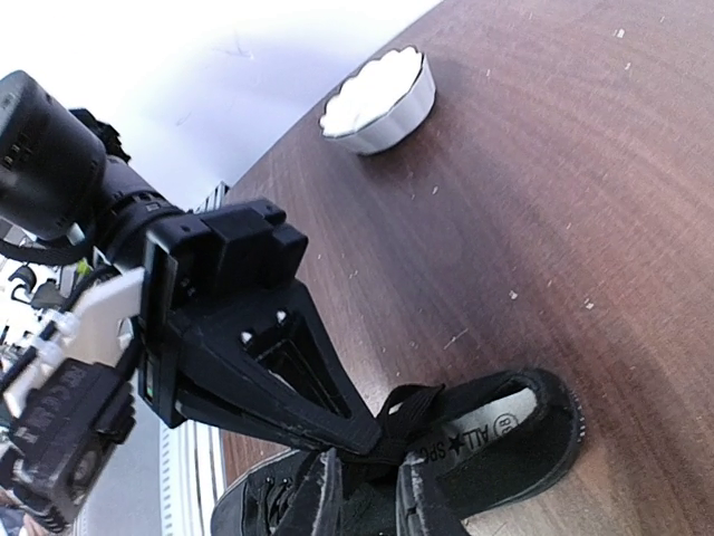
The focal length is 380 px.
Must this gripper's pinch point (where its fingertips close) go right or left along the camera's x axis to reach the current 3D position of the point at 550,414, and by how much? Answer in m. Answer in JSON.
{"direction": "right", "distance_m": 0.065}

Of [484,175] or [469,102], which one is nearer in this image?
[484,175]

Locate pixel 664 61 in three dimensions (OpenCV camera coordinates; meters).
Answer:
(0.240, -0.162, 0.203)

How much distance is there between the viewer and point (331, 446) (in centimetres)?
13.1

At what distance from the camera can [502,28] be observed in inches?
14.19

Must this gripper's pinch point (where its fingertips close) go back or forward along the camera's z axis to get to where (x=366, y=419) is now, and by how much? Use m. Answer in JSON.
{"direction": "forward", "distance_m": 0.049}

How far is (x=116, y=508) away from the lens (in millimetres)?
387

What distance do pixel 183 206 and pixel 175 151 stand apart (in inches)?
4.93

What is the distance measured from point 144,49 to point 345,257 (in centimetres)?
52.0

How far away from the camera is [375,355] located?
258 mm

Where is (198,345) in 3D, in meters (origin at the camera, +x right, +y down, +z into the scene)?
(-0.056, 0.027, 0.119)

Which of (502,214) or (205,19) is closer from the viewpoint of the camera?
(502,214)

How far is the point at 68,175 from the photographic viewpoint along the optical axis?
120mm

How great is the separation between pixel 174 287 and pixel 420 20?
0.580 m

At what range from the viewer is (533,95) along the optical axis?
0.280 meters

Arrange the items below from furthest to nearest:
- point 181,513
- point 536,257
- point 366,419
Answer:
point 181,513
point 536,257
point 366,419

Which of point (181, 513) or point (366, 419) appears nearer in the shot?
point (366, 419)

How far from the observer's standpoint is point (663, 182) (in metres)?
0.176

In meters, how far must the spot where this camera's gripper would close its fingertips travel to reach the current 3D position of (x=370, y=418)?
0.051

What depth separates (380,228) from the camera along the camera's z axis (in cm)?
32.2

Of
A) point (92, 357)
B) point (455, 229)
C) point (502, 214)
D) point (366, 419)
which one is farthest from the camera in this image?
point (455, 229)

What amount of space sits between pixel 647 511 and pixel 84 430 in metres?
0.215

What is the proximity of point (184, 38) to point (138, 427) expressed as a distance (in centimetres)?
60.3

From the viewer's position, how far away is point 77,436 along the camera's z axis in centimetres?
7.4

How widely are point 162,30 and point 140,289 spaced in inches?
22.83

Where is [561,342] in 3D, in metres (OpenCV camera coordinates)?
(0.106, 0.041, 0.181)

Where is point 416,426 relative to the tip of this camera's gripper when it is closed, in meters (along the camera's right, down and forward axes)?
(0.023, 0.017, 0.066)
